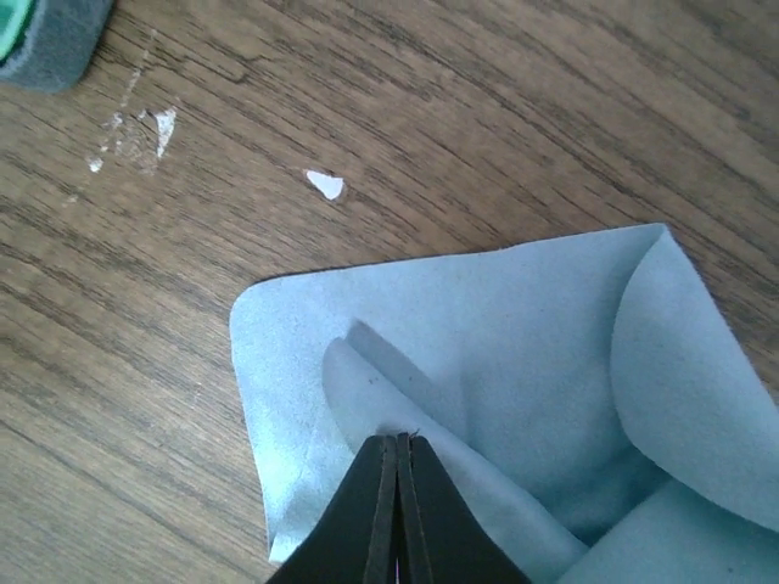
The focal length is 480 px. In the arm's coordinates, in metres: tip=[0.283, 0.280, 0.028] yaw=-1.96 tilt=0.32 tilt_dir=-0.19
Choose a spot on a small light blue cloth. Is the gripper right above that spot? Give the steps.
Small light blue cloth: at (579, 386)
Going straight down, the gripper lands at: (395, 463)
Offset right in the picture ≈ 0.039 m
Offset up in the picture ≈ 0.014 m
Picture right, in the arm's axes = (cos(yaw), sin(yaw)) = (cos(-1.96), sin(-1.96)) = (-0.379, -0.925)
Picture up, in the arm's axes = (-sin(yaw), cos(yaw)) = (0.925, -0.379)
Move = offset right × picture right + offset up × picture up = 0.039 × (-0.379, -0.925) + 0.014 × (0.925, -0.379) = (-0.002, -0.041) m
Target = tip + move = (0.283, 0.280) + (-0.002, -0.041) = (0.281, 0.239) m
Distance to move = √((-0.002)² + (-0.041)²) = 0.041 m
Lined up (within 0.02 m)? 0.041 ≥ 0.02, so no
